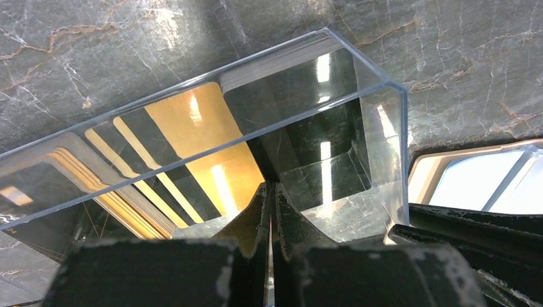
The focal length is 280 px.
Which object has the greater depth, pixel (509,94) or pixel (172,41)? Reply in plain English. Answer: Of the two, pixel (509,94) and pixel (172,41), the farther is pixel (509,94).
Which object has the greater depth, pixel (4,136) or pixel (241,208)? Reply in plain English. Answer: Of the two, pixel (4,136) and pixel (241,208), the farther is pixel (241,208).
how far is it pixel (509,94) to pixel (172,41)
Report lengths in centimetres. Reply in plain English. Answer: Pixel (509,94) and pixel (172,41) sit about 18.8 centimetres from each other.
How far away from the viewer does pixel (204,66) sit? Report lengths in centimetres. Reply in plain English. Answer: Pixel (204,66) is at a depth of 13.0 centimetres.
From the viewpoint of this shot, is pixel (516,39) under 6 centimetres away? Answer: No
